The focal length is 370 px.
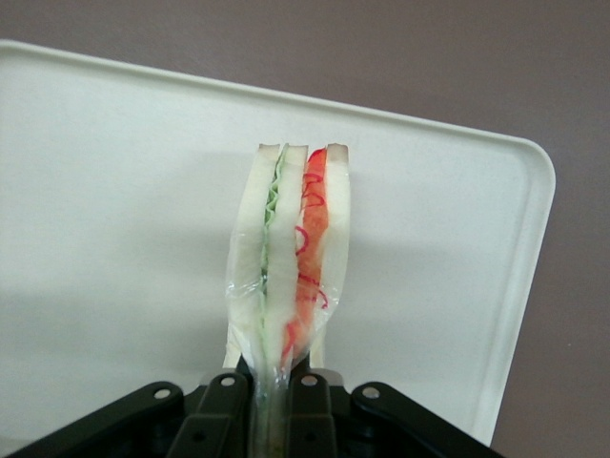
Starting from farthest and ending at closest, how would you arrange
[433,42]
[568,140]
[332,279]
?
1. [568,140]
2. [433,42]
3. [332,279]

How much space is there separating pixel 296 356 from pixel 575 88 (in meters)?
0.28

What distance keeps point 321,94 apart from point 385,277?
5.20 inches

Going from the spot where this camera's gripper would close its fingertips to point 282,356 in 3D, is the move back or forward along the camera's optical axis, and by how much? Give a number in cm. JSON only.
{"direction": "back", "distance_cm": 3.8}

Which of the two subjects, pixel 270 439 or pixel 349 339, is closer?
pixel 270 439

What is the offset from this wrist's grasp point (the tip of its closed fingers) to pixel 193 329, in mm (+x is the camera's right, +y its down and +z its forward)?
(-66, 12, 87)

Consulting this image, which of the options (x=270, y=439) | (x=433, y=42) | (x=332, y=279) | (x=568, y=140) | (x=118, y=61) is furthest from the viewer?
(x=568, y=140)

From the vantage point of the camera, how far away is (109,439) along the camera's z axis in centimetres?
9.2

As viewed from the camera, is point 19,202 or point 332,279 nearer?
point 332,279

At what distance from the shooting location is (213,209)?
239mm

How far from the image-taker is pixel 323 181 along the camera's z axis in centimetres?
15.2

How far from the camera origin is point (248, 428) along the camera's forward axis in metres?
0.12

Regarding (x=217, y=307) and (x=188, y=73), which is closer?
(x=188, y=73)

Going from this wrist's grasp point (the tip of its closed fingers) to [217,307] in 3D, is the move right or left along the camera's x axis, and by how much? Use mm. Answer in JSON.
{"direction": "left", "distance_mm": 49}

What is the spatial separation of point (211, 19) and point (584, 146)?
27.7cm

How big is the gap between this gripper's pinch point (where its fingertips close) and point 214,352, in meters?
0.11

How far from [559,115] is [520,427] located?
25.1cm

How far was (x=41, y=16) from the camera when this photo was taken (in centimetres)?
20.9

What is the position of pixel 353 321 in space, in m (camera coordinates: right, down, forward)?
(0.033, 0.063, 0.267)

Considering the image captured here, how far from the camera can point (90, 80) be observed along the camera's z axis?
8.51 inches

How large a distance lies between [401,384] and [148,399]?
0.22 meters

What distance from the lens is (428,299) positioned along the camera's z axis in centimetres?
27.3

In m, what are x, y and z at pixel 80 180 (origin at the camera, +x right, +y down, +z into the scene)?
(-0.139, -0.032, 0.225)

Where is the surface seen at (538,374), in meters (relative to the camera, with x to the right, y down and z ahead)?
(0.190, 0.115, 0.301)

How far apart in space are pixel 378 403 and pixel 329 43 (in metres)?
0.21

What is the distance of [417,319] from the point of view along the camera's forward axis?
0.28m

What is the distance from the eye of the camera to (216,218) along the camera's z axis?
241mm
